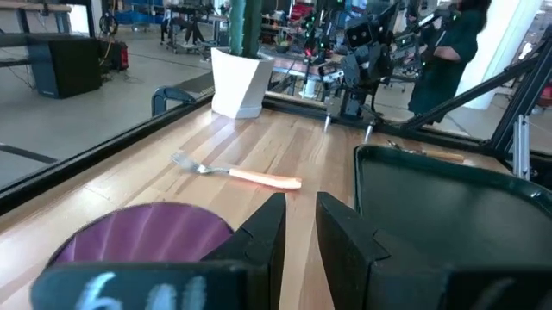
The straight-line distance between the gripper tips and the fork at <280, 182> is 31 centimetres.
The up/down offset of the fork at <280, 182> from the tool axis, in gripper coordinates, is 12 centimetres down.
